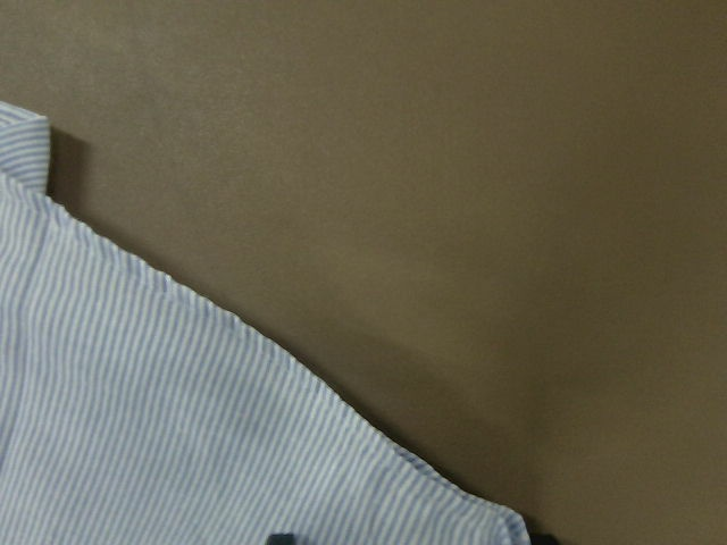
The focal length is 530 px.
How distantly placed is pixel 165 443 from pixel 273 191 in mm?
83

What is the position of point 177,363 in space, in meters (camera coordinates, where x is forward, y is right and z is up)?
(0.154, -0.055, -0.027)

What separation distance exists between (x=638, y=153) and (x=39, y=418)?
0.644ft

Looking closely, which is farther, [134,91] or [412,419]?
[134,91]

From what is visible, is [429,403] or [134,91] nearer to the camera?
[429,403]

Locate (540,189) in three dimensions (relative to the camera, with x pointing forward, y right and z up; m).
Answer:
(0.155, 0.052, 0.024)

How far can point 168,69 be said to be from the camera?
17.5 centimetres

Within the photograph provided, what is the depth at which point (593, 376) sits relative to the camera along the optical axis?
0.149 metres

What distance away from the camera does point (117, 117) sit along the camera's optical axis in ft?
0.579

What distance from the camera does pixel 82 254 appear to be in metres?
0.158

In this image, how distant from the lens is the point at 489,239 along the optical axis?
0.156 m

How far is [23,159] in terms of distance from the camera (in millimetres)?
166

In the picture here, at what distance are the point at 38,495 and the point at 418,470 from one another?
12.0 cm

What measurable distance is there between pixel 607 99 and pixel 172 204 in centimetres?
13.8

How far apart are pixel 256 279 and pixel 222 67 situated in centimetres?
7.1

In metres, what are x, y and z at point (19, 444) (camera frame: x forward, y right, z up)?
(0.163, -0.108, -0.054)

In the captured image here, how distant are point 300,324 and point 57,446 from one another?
0.084 metres

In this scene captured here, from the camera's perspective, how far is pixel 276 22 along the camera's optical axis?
6.69 inches

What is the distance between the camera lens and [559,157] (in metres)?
0.154

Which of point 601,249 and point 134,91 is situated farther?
point 134,91

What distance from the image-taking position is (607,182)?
15.2cm
